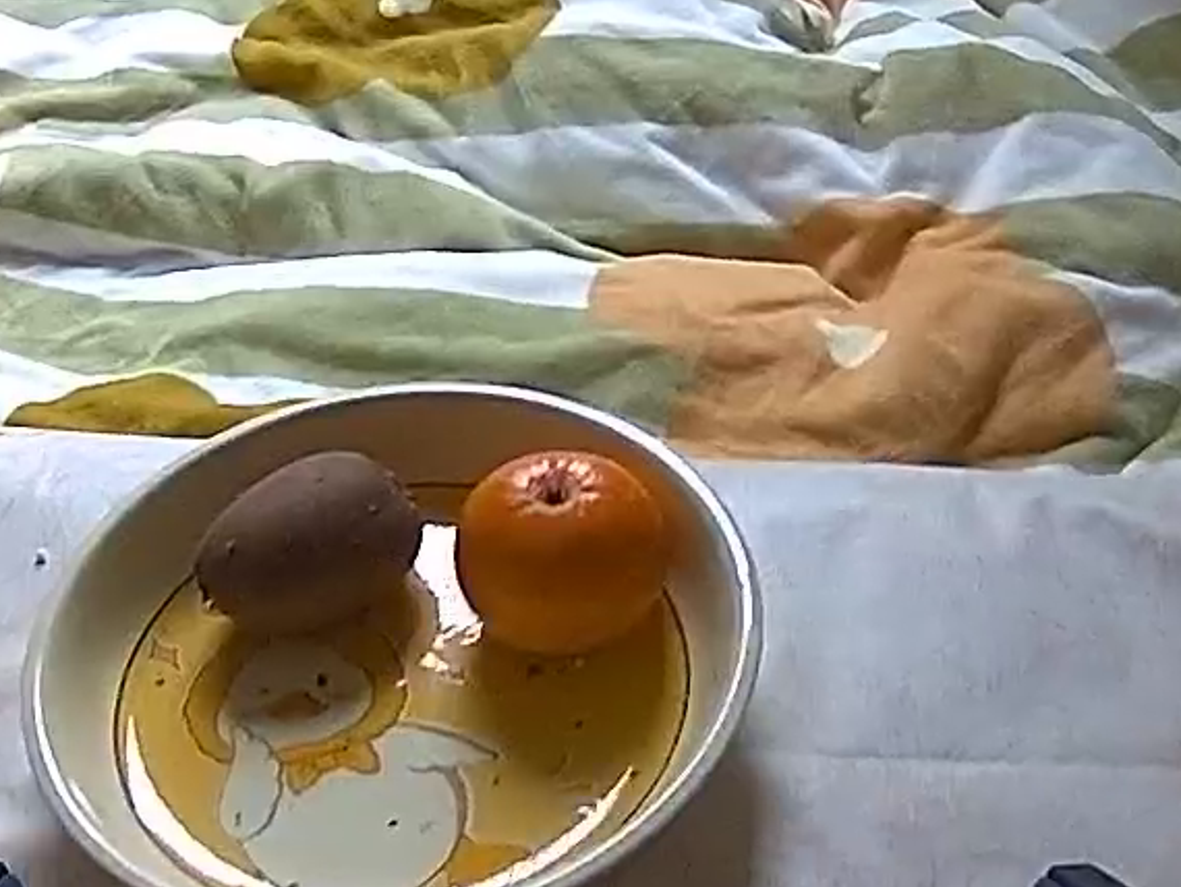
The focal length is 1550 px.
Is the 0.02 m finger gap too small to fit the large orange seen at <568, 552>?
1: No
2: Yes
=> 2: Yes
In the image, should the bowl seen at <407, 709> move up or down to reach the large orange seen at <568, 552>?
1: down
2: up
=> 2: up
